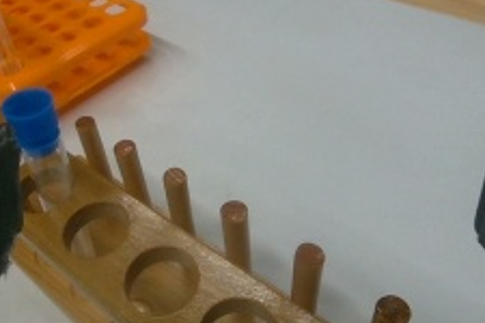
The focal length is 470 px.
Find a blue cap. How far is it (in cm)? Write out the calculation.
Pixel: (26, 108)
Edge pixels: (24, 89), (40, 154)
Size in the image = sqrt((40 - 24)**2 + (154 - 89)**2) = 67 px
Real size ~ 2.2 cm
Distance from the camera = focal length * real size / size in the image = 470 * 2.2 / 67 = 15.4 cm
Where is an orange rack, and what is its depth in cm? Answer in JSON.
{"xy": [74, 24], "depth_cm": 34.2}
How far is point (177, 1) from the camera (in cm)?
44.7
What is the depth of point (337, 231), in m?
0.243
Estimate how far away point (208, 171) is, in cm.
28.5
